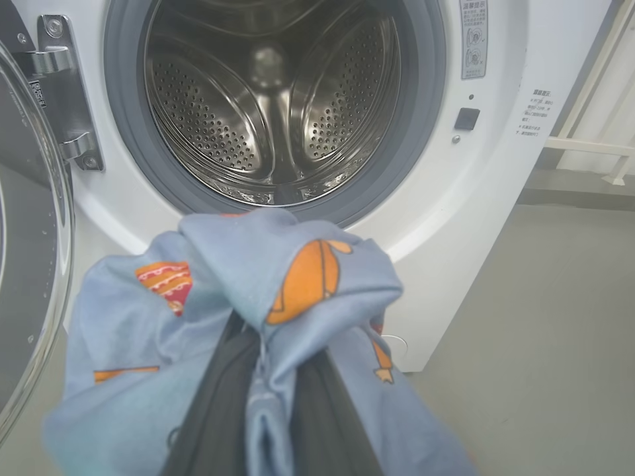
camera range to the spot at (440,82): 321 millimeters.
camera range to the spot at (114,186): 319 millimeters.
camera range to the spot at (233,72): 562 millimeters.
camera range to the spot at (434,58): 307 millimeters.
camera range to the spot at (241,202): 397 millimeters.
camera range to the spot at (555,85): 327 millimeters.
